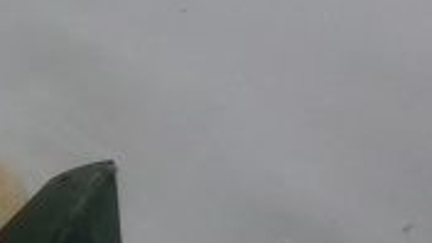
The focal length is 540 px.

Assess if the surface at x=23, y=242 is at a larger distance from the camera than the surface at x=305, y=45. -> no
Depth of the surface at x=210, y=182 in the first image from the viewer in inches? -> 7.3 inches
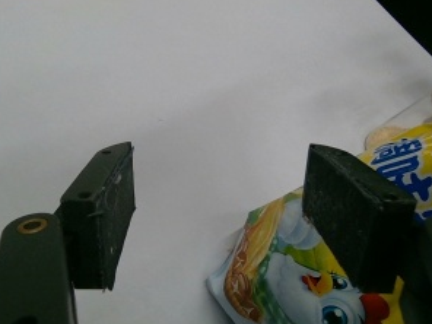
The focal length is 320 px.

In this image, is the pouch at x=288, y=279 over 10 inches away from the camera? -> no
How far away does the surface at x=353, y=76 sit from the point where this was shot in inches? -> 16.3 inches
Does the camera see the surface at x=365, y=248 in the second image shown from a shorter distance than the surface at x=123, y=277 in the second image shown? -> yes
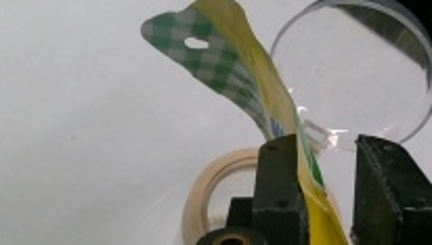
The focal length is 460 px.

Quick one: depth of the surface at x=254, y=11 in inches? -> 17.4 inches
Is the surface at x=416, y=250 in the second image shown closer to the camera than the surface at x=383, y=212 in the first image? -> yes
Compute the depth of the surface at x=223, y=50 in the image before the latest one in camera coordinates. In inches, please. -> 13.0 inches
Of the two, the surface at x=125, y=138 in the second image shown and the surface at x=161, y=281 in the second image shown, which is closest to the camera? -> the surface at x=161, y=281 in the second image shown
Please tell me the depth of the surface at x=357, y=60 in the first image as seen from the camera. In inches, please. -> 8.0 inches
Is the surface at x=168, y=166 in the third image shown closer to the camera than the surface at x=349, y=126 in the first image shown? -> no
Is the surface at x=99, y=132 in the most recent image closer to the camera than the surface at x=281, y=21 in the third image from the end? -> no
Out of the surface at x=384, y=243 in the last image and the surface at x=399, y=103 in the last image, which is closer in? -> the surface at x=384, y=243 in the last image
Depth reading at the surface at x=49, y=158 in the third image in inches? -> 12.5 inches
